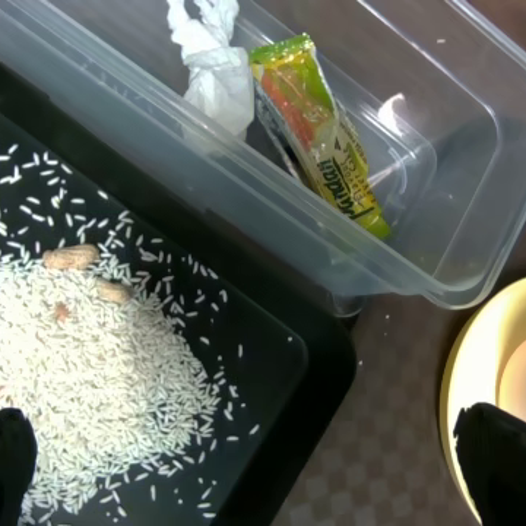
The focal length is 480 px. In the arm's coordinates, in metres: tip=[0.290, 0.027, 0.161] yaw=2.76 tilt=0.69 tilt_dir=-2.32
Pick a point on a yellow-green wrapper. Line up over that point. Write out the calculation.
Yellow-green wrapper: pixel (319, 132)
Going straight down, the gripper lands at: (149, 380)
Gap right in the picture ≈ 0.090 m
Gap up in the picture ≈ 0.142 m
Picture right, in the arm's axes = (cos(yaw), sin(yaw)) = (cos(2.76), sin(2.76)) = (-0.928, 0.372)
Picture up, in the arm's axes = (-sin(yaw), cos(yaw)) = (-0.372, -0.928)
Move = gap right × picture right + gap up × picture up = 0.090 × (-0.928, 0.372) + 0.142 × (-0.372, -0.928) = (-0.136, -0.098) m
Target = tip + move = (0.290, 0.027) + (-0.136, -0.098) = (0.154, -0.071) m
Distance to move = √((-0.136)² + (-0.098)²) = 0.168 m
Lined up to begin with (within 0.02 m)? 0.168 ≥ 0.02, so no
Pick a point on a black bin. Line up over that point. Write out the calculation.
Black bin: pixel (326, 395)
Going straight down, the gripper lands at: (149, 380)
Gap right in the picture ≈ 0.095 m
Gap up in the picture ≈ -0.008 m
Picture right, in the arm's axes = (cos(yaw), sin(yaw)) = (cos(2.76), sin(2.76)) = (-0.928, 0.372)
Picture up, in the arm's axes = (-sin(yaw), cos(yaw)) = (-0.372, -0.928)
Move = gap right × picture right + gap up × picture up = 0.095 × (-0.928, 0.372) + (-0.008) × (-0.372, -0.928) = (-0.085, 0.043) m
Target = tip + move = (0.290, 0.027) + (-0.085, 0.043) = (0.205, 0.070) m
Distance to move = √((-0.085)² + 0.043²) = 0.095 m
Lined up to begin with (within 0.02 m)? 0.095 ≥ 0.02, so no
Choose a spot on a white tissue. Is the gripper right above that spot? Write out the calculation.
White tissue: pixel (208, 59)
Going straight down, the gripper lands at: (149, 380)
Gap right in the picture ≈ 0.021 m
Gap up in the picture ≈ 0.169 m
Picture right, in the arm's axes = (cos(yaw), sin(yaw)) = (cos(2.76), sin(2.76)) = (-0.928, 0.372)
Picture up, in the arm's axes = (-sin(yaw), cos(yaw)) = (-0.372, -0.928)
Move = gap right × picture right + gap up × picture up = 0.021 × (-0.928, 0.372) + 0.169 × (-0.372, -0.928) = (-0.082, -0.149) m
Target = tip + move = (0.290, 0.027) + (-0.082, -0.149) = (0.208, -0.122) m
Distance to move = √((-0.082)² + (-0.149)²) = 0.170 m
Lined up (within 0.02 m)? 0.170 ≥ 0.02, so no
